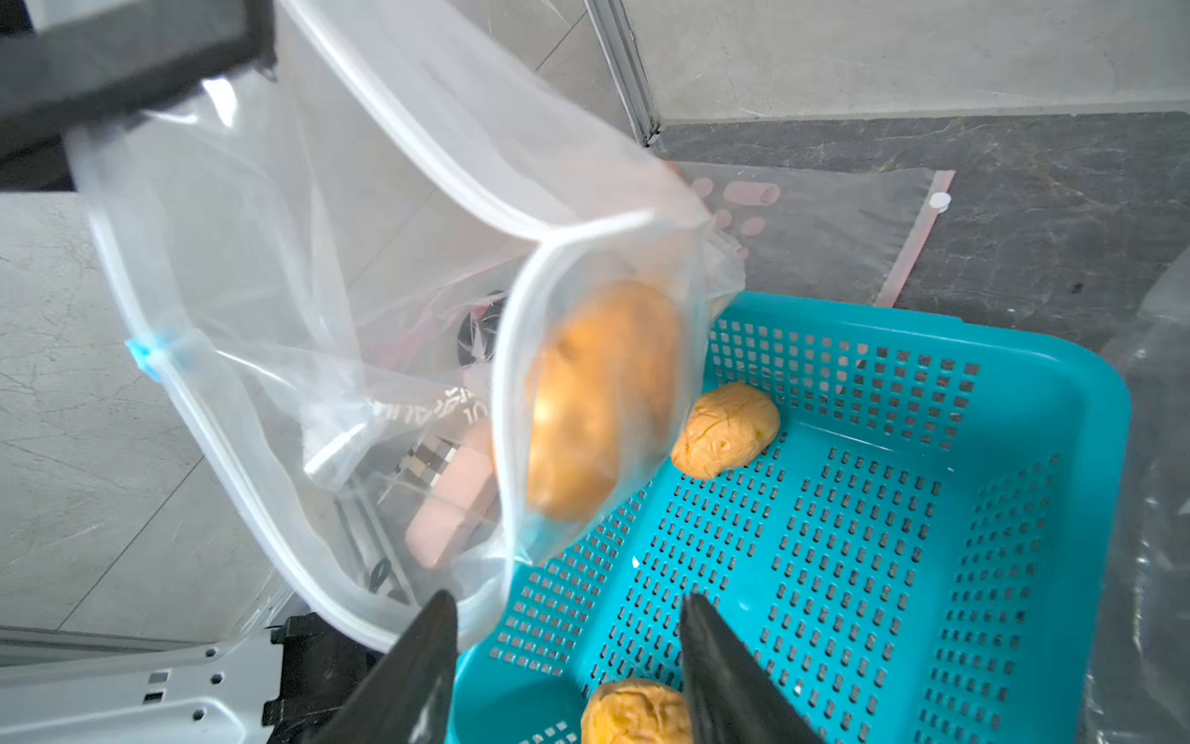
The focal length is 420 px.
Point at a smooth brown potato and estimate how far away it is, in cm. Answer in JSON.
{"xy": [733, 425], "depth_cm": 32.3}
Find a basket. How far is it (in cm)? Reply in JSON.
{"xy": [894, 556], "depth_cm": 27.7}
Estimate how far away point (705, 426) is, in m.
0.33
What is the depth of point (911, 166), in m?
0.42
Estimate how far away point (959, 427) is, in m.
0.26
